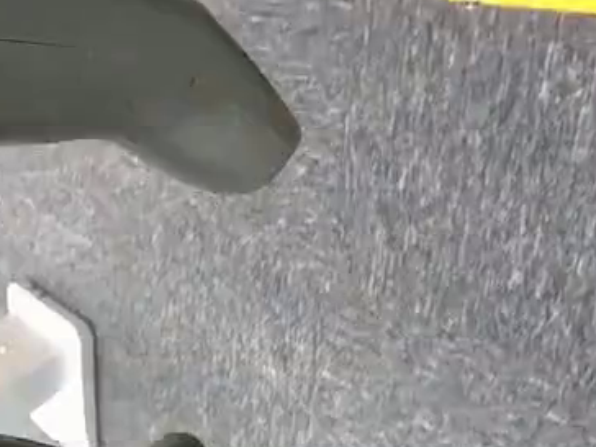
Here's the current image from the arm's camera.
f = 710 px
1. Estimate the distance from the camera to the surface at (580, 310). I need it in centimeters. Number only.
63.3
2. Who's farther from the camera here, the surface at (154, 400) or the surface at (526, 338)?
surface at (154, 400)
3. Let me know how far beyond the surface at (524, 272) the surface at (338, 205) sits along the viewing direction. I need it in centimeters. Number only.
13.5
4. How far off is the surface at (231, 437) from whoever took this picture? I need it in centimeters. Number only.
100.8
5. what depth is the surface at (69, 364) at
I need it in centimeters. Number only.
123.9
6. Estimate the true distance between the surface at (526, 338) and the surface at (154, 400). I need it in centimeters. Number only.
66.2
